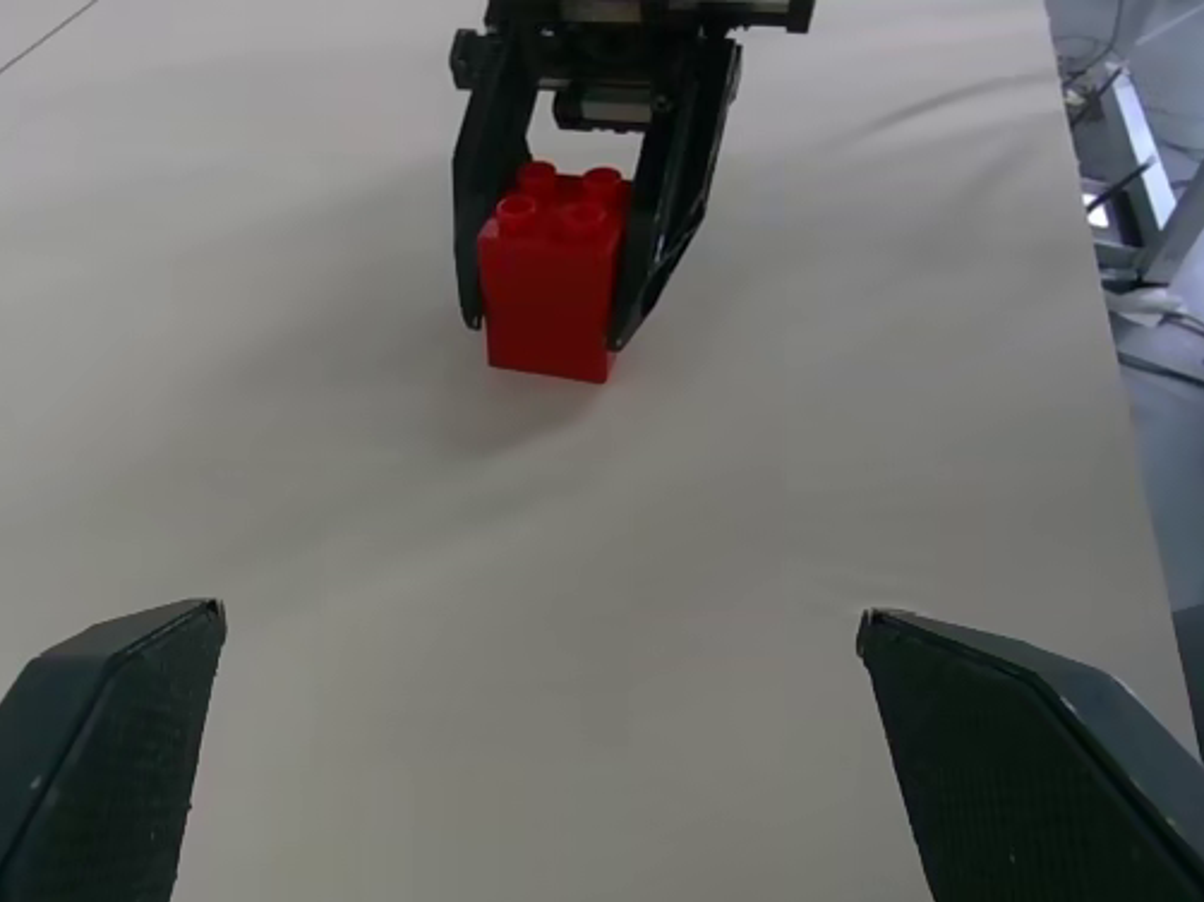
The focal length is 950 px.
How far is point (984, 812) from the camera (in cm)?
7.8
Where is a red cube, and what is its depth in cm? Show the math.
Position in the image: (555, 267)
Endpoints: (536, 373), (558, 173)
Size in pixels = sqrt((558 - 536)**2 + (373 - 173)**2) = 201 px
Real size ~ 4.9 cm
Depth = focal length * real size / size in pixels = 950 * 4.9 / 201 = 23.2 cm
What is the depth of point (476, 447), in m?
0.230
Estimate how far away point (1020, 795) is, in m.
0.073
